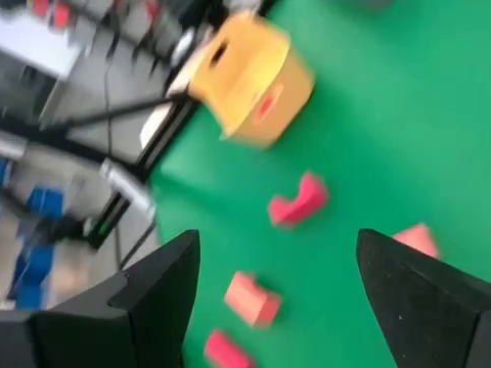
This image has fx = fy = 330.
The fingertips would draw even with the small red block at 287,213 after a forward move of 0.255 m.
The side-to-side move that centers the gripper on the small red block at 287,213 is 0.041 m right.
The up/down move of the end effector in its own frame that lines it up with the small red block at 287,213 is 0.111 m down.
